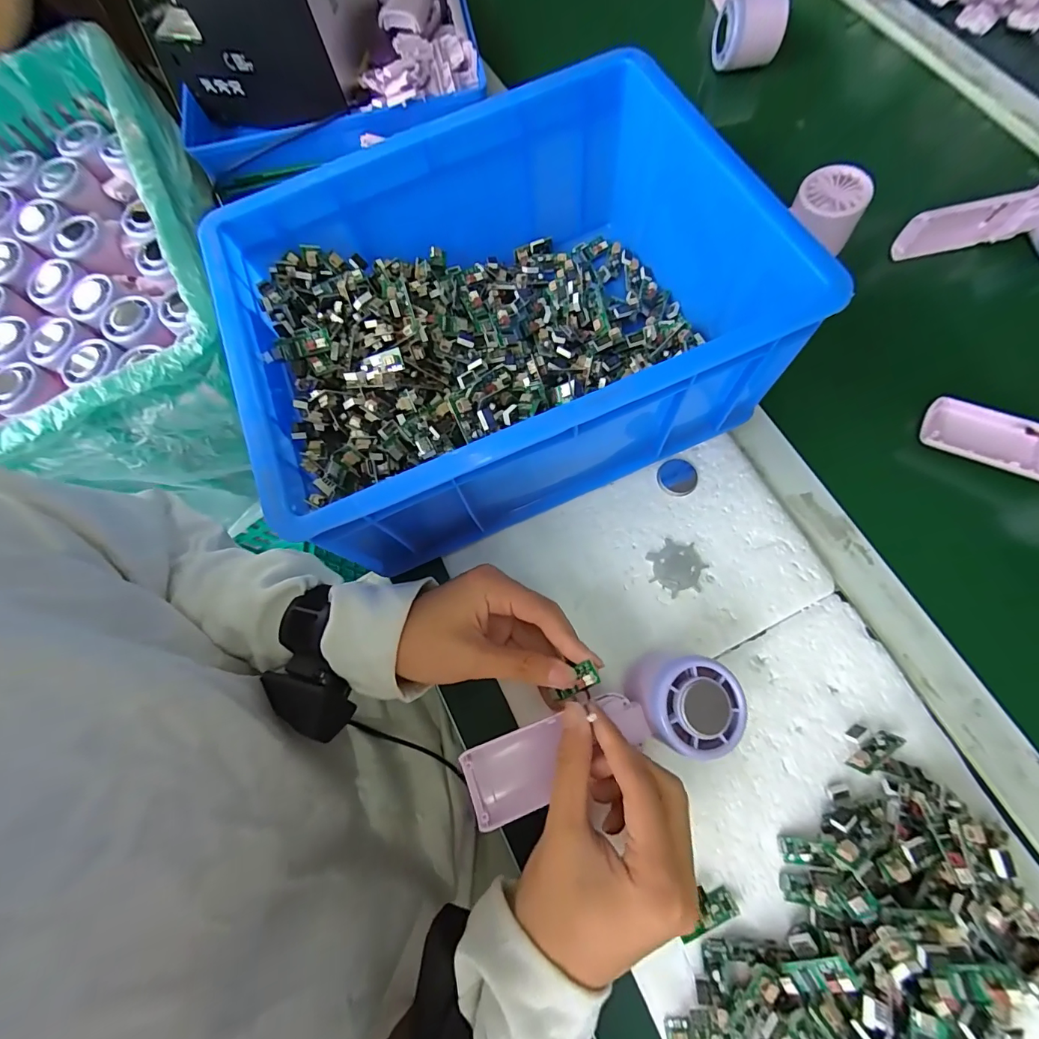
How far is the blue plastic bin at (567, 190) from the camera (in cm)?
32.2
